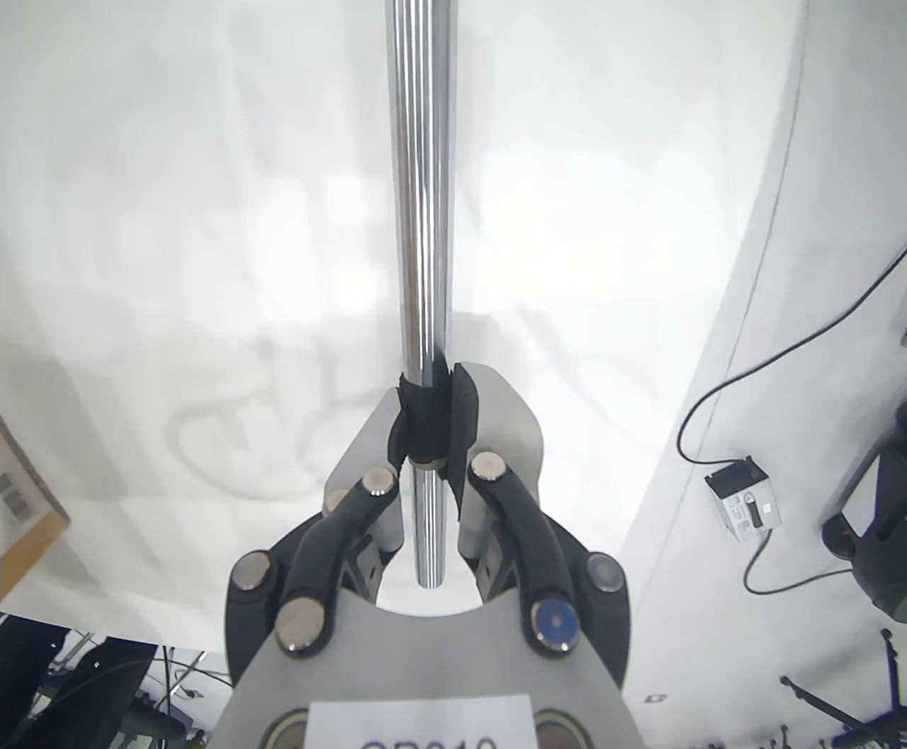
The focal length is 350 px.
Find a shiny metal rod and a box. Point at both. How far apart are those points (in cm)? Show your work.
Shiny metal rod: at (423, 339), depth ≈ 10.0 cm
Box: at (745, 498), depth ≈ 80.4 cm
Offset across the image ≈ 82.1 cm
Depth offset = 80.4 − 10.0 = 70.4 cm
Straight-line distance = √(offset across the image² + depth offset²) = √(82.1² + 70.4²) = 108.2 cm
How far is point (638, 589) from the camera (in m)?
1.036
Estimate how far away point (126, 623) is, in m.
0.271
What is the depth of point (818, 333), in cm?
72.8
